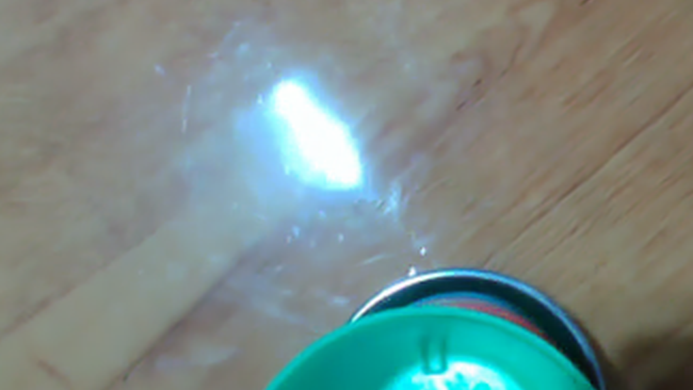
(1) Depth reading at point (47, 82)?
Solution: 451 mm.
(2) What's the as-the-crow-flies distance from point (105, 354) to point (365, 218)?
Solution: 131 mm.
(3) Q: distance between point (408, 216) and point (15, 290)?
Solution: 179 mm.
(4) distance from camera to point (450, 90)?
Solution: 434 mm.
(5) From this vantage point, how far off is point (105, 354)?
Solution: 442 mm.
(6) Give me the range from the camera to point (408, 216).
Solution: 433 mm.
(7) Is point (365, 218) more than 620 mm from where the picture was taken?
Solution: No.
